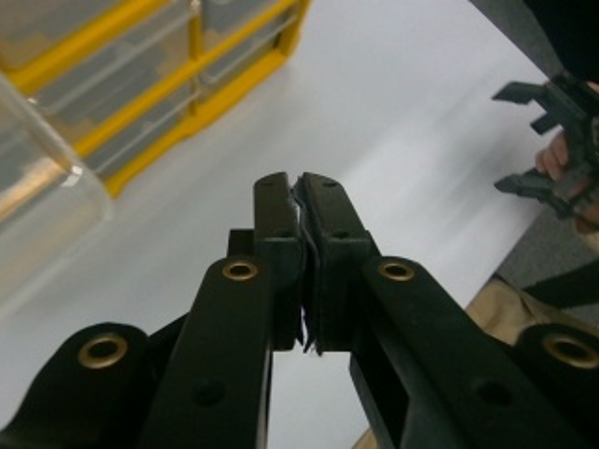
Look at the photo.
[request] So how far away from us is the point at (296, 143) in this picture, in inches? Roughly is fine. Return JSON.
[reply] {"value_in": 18}
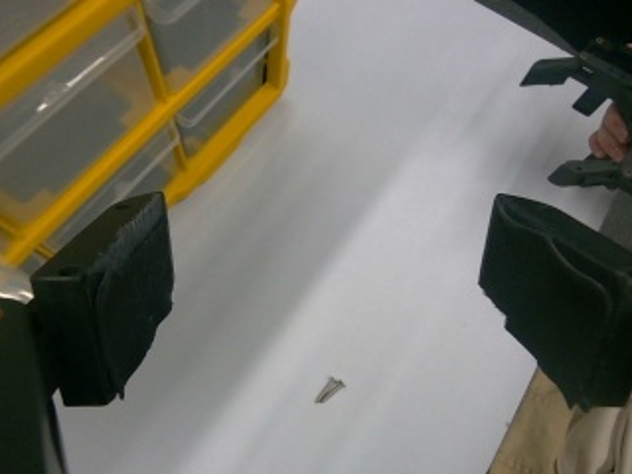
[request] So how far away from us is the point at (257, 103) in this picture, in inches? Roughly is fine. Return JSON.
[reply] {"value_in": 16}
